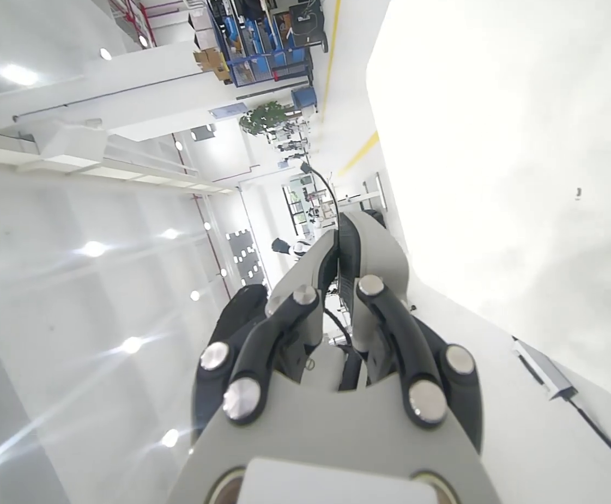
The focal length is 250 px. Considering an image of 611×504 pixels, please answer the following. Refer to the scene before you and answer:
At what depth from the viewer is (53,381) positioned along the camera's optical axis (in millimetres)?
4465

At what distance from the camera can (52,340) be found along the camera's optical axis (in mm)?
4592

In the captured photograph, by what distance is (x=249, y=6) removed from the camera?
3294 mm

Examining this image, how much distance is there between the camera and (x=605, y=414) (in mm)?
879

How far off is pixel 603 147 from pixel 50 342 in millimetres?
6236

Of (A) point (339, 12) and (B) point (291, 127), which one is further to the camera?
(B) point (291, 127)

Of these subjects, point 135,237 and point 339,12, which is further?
point 135,237

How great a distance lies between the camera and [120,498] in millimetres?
4627

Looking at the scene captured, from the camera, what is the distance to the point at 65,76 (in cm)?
472.9

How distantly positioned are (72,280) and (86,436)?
2.521 metres

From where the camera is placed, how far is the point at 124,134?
17.880 feet

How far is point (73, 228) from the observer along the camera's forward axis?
17.551ft

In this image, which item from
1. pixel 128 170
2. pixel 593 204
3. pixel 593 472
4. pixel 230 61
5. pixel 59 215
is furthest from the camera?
pixel 128 170

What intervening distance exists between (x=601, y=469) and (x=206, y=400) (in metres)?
1.836

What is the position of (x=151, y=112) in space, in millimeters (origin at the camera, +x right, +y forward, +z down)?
(-3017, 5047, -2832)

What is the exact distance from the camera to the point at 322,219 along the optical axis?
3165 millimetres

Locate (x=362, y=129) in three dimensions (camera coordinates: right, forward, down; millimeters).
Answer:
(711, 2748, -1500)

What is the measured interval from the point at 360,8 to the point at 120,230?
21.181 ft

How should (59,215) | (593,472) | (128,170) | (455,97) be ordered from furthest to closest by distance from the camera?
(128,170) → (59,215) → (593,472) → (455,97)

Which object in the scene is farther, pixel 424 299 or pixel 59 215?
pixel 59 215

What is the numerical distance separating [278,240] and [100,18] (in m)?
6.579

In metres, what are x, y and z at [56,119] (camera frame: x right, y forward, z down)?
(-4.505, 4.888, -2.498)

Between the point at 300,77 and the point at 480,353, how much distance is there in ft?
17.471
